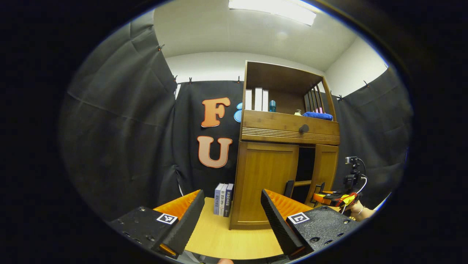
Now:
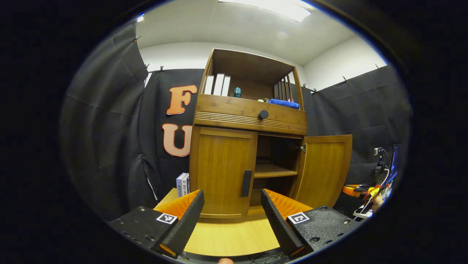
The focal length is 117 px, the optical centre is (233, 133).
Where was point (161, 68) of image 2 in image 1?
[190, 79]
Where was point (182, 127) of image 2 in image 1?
[218, 140]
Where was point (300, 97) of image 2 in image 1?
[332, 108]
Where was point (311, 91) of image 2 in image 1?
[337, 97]
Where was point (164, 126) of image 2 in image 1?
[199, 138]
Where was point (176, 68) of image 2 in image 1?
[205, 80]
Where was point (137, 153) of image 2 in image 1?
[170, 164]
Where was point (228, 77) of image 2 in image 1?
[266, 92]
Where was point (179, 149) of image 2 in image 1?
[214, 161]
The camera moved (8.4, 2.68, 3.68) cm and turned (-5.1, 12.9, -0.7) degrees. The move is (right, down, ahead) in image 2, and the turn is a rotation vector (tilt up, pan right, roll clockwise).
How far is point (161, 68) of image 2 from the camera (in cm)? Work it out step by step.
In image 1: (190, 79)
Lens distortion: too large to triangulate
Depth by eye ≈ 102.7 cm
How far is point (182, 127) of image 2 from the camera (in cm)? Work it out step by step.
In image 1: (218, 140)
Lens distortion: small
Corrected for the turn = (218, 140) rotated by (5.1, -12.9, 0.7) degrees = (190, 129)
Parallax in x = 190 - 182 = 8 px, too small to triangulate
Depth by eye ≈ 101.6 cm
